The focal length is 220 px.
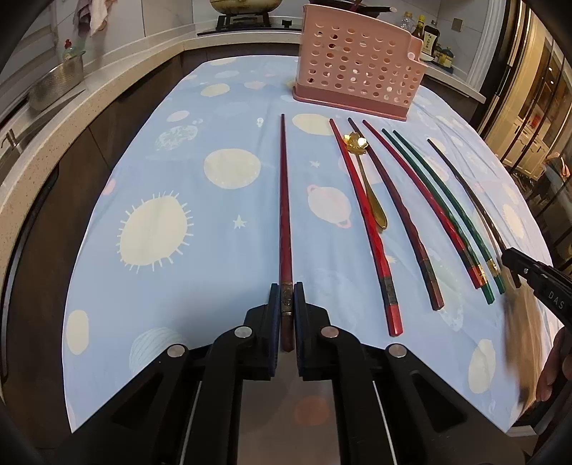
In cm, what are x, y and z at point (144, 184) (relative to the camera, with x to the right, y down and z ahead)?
(-12.8, -4.3, 16.6)

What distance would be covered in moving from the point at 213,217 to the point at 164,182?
6.5 cm

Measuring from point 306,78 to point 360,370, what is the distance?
31.0 centimetres

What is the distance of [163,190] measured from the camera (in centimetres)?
16.3

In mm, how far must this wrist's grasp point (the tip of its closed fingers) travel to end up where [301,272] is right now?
15

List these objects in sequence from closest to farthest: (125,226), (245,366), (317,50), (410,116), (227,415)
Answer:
1. (227,415)
2. (245,366)
3. (125,226)
4. (317,50)
5. (410,116)

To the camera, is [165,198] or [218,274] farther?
[165,198]

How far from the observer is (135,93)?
32.6 centimetres

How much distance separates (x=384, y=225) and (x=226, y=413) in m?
0.16

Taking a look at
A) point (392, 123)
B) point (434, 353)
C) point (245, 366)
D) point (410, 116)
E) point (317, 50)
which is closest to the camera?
point (245, 366)

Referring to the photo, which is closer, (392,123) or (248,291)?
(248,291)

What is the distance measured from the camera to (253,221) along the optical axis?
0.15m

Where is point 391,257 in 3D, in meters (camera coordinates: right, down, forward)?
(0.077, 0.018, 0.146)

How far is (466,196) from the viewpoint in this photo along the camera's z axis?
19.8 centimetres

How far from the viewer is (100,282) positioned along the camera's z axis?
0.380 feet

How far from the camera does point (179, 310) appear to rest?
115 millimetres

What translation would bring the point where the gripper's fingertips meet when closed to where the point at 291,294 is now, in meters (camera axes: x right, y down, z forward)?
(0.003, 0.001, -0.007)

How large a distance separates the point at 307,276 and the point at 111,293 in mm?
138

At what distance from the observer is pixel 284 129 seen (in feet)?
0.72

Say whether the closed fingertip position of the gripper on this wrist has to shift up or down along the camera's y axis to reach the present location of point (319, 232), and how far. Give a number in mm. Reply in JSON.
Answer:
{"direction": "up", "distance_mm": 35}

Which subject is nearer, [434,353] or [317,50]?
[434,353]

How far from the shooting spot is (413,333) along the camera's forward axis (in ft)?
0.38

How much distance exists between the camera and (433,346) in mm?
110

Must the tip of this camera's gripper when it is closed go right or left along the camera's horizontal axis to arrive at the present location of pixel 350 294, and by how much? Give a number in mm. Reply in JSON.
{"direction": "right", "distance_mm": 41}

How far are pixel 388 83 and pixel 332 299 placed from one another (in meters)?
0.29

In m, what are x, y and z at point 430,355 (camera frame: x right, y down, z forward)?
(0.097, 0.083, 0.107)

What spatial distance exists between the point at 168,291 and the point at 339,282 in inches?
4.29
